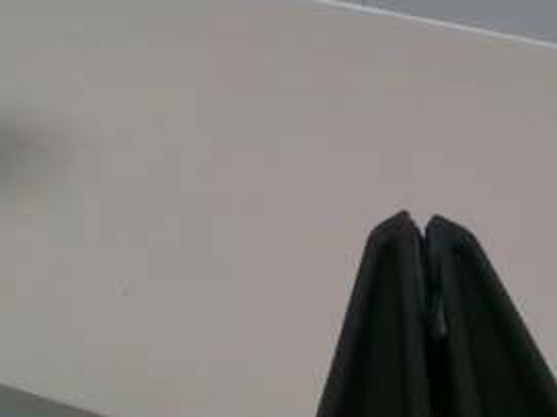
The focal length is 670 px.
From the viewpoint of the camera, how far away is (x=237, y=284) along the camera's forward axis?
39.0cm

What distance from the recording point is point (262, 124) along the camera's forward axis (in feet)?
1.733

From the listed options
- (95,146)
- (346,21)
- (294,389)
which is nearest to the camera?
(294,389)

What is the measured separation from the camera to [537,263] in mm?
393

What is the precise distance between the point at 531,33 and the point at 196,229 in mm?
474

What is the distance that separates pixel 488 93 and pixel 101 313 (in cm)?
38.0

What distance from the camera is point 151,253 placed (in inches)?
16.14

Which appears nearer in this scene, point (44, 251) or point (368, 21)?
point (44, 251)

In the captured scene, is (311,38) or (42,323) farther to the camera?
(311,38)

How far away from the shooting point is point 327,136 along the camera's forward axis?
1.684ft

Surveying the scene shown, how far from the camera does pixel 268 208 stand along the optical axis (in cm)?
44.0

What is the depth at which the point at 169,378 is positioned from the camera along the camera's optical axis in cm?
34.9

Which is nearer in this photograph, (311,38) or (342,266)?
(342,266)

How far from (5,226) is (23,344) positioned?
90 millimetres

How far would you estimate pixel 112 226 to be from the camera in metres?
0.427

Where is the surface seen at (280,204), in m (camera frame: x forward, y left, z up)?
(0.444, -0.002, 0.002)

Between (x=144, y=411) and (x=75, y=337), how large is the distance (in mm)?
62

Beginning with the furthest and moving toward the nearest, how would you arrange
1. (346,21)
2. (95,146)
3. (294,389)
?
(346,21)
(95,146)
(294,389)

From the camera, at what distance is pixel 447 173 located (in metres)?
0.474

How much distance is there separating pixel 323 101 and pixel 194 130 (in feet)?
0.368

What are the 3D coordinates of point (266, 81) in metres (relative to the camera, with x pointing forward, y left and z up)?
(0.587, 0.009, 0.108)

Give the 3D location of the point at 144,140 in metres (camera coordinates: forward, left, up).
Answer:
(0.503, 0.094, 0.048)

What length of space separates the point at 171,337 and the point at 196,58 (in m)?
0.324
